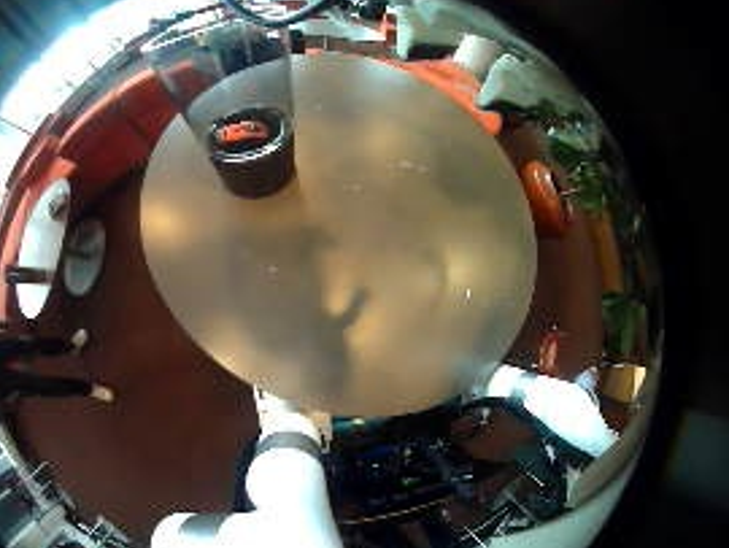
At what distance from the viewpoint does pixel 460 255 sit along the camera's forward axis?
37.7 centimetres

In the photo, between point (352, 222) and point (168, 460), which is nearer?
point (352, 222)

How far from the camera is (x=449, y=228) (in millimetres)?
379

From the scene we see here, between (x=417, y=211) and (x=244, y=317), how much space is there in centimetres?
32.9

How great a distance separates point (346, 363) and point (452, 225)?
1.012 ft

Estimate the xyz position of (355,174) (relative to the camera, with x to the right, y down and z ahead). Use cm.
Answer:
(-0.9, -17.0, 33.9)

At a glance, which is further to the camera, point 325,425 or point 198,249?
point 325,425

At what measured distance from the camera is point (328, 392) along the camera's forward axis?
26.6cm

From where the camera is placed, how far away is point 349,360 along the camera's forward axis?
0.284 meters

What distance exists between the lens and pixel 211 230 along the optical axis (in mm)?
252

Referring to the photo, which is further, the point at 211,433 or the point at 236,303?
the point at 211,433

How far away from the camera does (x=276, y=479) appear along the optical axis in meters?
0.117

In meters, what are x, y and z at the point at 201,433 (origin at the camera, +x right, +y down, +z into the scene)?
(-0.977, 0.978, 0.717)

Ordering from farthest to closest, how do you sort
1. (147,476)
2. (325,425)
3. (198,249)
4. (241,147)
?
1. (147,476)
2. (325,425)
3. (198,249)
4. (241,147)

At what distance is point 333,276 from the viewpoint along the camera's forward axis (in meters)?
0.297

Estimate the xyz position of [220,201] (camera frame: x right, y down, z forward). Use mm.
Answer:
(-214, -128, 263)

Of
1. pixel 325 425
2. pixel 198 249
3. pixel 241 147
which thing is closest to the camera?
pixel 241 147

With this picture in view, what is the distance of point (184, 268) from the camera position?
22.8 centimetres

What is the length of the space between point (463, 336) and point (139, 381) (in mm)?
1721

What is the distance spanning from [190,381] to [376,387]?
1239mm

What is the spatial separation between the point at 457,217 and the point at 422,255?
0.402 ft

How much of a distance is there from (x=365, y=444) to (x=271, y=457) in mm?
266

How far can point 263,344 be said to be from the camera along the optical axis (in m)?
0.248
